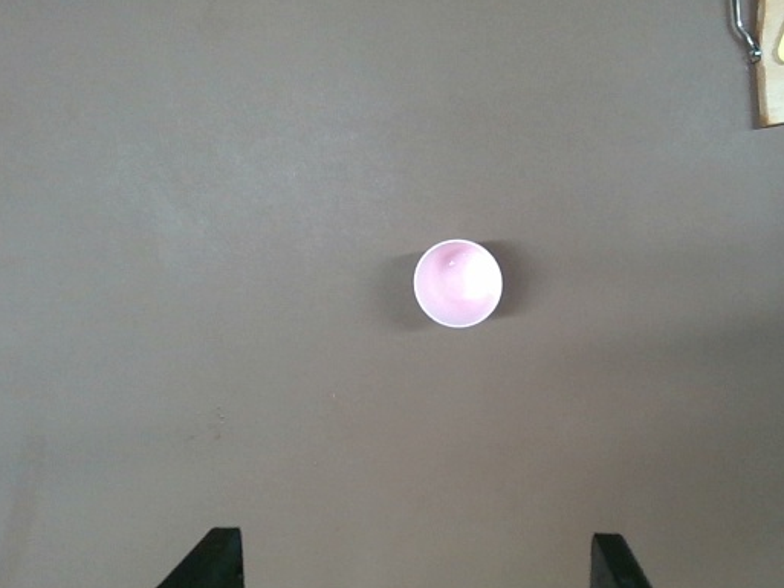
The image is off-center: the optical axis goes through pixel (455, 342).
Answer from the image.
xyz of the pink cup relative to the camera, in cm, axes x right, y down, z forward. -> [0.0, -6.5, 57.7]
